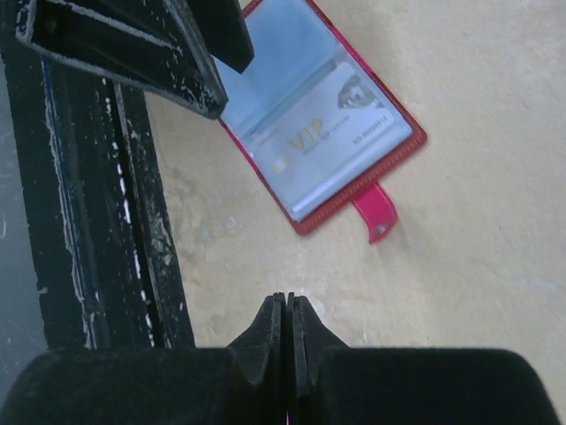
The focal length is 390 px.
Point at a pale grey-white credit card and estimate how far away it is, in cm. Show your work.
Position in the image: (332, 135)
Opposite edges: (267, 182), (381, 94)
Size in pixels = sqrt((381 - 267)**2 + (182 - 94)**2) = 144 px
Physical size ~ 9.3 cm
Distance from the camera = focal length * physical size / size in pixels = 390 * 9.3 / 144 = 25.2 cm
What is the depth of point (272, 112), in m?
0.265
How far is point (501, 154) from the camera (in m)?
0.225
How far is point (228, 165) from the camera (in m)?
0.287
